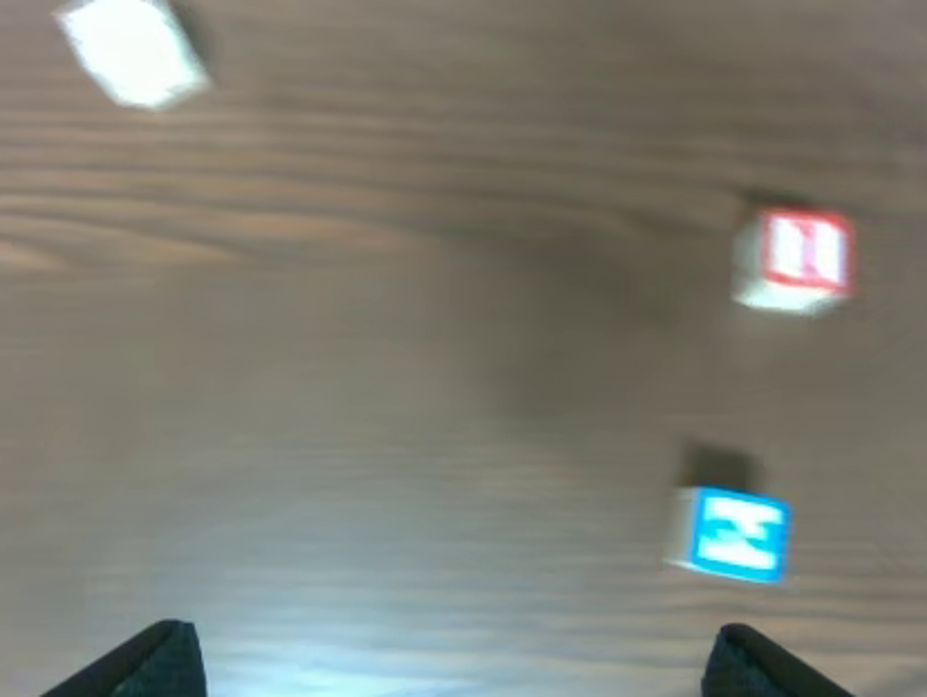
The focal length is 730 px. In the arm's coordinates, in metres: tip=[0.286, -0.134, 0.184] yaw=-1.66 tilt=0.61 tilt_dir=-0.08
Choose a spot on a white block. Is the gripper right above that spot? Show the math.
White block: pixel (139, 59)
Where the gripper would land: (445, 565)
Error right in the image ≈ -0.128 m
Error up in the image ≈ 0.203 m
Image right, in the arm's axes = (cos(yaw), sin(yaw)) = (cos(-1.66), sin(-1.66)) = (-0.089, -0.996)
Image up, in the arm's axes = (-sin(yaw), cos(yaw)) = (0.996, -0.089)
Move = error right · image right + error up · image up = -0.128 · (-0.089, -0.996) + 0.203 · (0.996, -0.089) = (0.214, 0.109) m
Goal = tip + move = (0.286, -0.134) + (0.214, 0.109) = (0.500, -0.025) m
Length of the move = √(0.214² + 0.109²) = 0.240 m
Lined up (within 0.02 m)? 0.240 ≥ 0.02, so no
